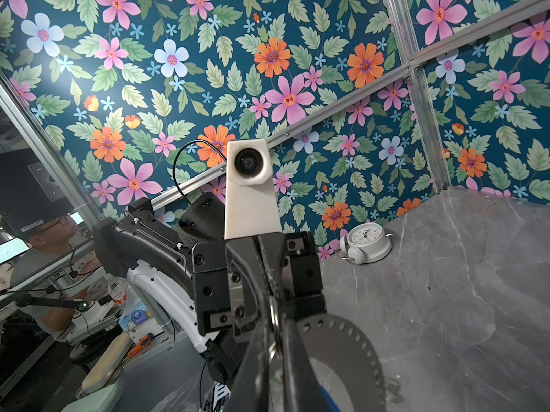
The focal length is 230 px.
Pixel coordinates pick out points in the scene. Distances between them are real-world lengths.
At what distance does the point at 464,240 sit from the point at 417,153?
344 millimetres

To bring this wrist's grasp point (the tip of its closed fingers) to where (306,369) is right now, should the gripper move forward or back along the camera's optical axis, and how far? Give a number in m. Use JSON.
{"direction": "back", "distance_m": 0.026}

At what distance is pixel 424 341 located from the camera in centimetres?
41.1

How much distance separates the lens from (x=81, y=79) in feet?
1.936

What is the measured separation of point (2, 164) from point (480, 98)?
1281 mm

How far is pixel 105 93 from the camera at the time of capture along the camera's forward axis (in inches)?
23.89

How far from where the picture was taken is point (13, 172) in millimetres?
652

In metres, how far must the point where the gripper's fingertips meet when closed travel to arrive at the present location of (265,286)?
0.022

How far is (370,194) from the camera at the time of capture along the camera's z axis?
801 mm

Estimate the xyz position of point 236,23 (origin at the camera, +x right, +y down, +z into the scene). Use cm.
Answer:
(-10.4, -47.0, 61.8)

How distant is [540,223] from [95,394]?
1.139 meters

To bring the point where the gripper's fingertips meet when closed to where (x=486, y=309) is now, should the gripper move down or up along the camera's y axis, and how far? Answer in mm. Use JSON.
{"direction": "down", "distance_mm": 121}

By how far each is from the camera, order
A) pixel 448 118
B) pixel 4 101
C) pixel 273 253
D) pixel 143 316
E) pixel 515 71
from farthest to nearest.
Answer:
pixel 143 316, pixel 448 118, pixel 4 101, pixel 515 71, pixel 273 253

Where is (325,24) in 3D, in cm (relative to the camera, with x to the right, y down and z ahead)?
(14.5, -49.2, 65.3)

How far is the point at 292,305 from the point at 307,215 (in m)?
0.615

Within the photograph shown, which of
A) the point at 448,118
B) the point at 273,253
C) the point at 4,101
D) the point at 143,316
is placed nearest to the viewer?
the point at 273,253

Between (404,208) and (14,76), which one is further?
(404,208)

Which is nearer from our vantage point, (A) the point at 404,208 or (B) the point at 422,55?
(B) the point at 422,55

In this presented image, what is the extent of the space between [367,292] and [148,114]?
2.363 ft

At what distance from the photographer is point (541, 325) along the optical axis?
0.353 m

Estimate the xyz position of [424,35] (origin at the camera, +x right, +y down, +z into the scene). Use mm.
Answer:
(419, -453, 639)

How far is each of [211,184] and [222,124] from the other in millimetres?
168

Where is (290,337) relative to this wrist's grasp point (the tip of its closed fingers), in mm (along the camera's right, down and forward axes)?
(7, -5, -14)

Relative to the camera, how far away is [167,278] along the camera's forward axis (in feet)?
1.402

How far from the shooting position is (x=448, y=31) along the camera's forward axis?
0.572 m

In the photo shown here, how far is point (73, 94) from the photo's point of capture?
0.595 metres

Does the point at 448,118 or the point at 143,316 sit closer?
the point at 448,118
